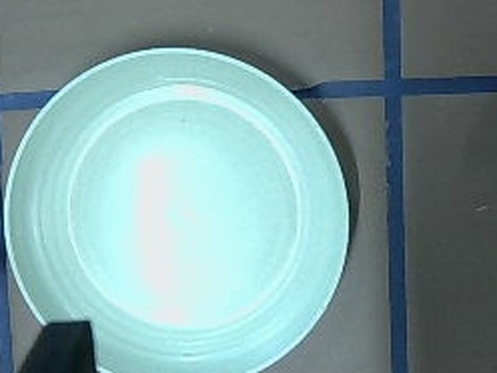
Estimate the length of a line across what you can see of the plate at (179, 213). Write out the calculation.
Physical size ≈ 19.8 cm
Edges: (44, 106), (312, 327)
Apparent size = √((312 - 44)² + (327 - 106)²) = 347 px
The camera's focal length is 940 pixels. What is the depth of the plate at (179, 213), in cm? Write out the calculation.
Depth = focal length · physical size / apparent size = 940 · 19.8 / 347 = 53.6 cm
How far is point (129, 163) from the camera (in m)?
0.55
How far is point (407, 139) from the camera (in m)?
0.55
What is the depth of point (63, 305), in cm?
54.7
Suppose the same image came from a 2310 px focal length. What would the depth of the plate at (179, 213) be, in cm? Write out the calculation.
Depth = focal length · physical size / apparent size = 2310 · 19.8 / 347 = 131.8 cm
